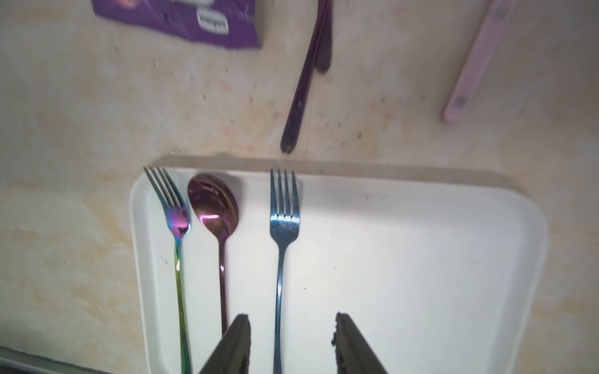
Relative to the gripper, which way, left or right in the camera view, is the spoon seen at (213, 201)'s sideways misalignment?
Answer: left
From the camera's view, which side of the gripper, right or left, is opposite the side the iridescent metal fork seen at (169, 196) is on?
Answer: right
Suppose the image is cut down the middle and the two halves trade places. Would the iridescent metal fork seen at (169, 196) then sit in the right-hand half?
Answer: yes
